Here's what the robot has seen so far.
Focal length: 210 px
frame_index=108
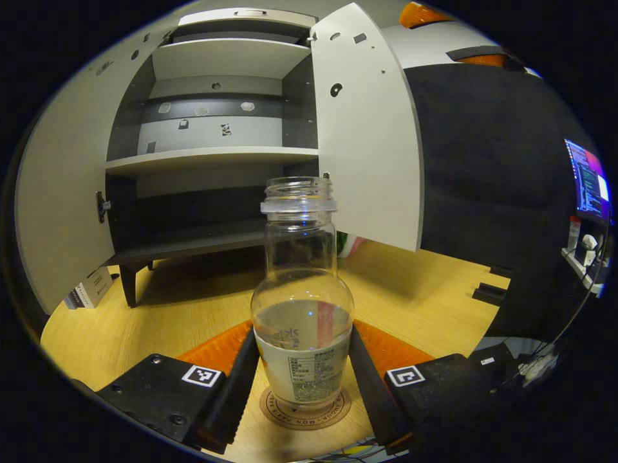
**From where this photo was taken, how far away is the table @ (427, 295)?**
33.0 centimeters

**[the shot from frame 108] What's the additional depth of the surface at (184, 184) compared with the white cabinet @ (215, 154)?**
16.3 centimeters

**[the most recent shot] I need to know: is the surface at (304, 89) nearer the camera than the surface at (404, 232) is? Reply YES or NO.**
NO

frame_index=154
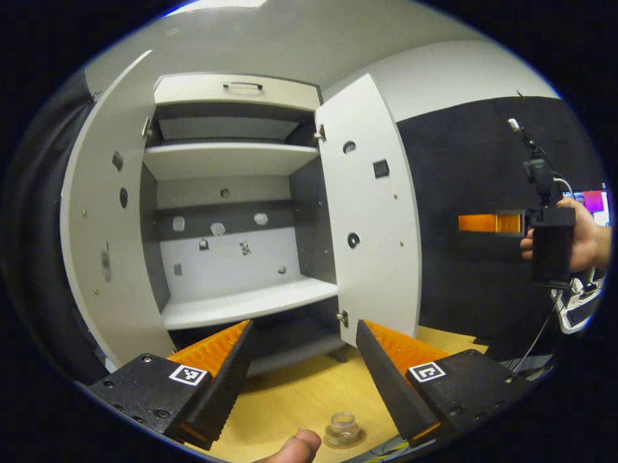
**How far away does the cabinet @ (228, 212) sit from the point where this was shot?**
63.4 centimeters

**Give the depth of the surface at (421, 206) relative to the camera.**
105.6 centimeters

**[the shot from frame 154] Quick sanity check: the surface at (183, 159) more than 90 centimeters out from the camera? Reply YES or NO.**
NO

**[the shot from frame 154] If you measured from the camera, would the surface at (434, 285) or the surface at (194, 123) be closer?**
the surface at (194, 123)

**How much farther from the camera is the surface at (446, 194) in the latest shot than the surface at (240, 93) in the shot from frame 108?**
43.5 centimeters

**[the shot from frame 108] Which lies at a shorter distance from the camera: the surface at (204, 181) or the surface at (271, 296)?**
the surface at (271, 296)

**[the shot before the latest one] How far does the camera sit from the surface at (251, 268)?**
51.0 centimeters

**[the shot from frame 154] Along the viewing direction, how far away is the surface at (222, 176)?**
63.0 centimeters

